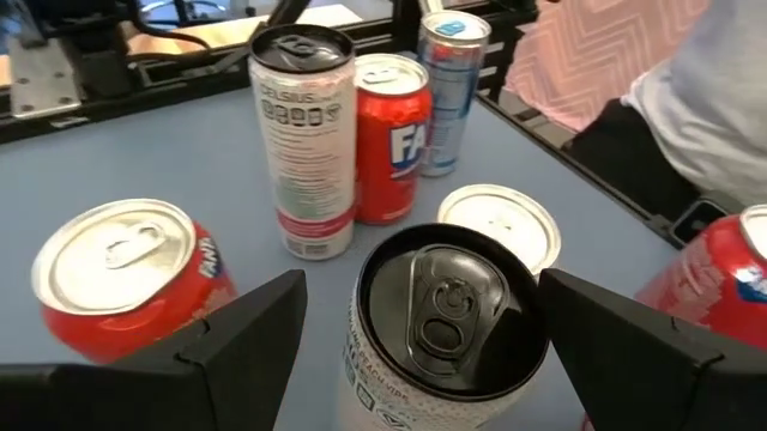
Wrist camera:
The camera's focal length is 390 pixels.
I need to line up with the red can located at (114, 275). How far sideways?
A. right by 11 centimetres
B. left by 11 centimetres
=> B
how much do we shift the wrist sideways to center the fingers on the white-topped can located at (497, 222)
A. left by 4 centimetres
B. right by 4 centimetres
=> B
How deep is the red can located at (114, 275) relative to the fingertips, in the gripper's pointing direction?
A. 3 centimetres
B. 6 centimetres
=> A
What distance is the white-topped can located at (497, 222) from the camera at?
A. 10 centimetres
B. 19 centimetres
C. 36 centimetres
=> B
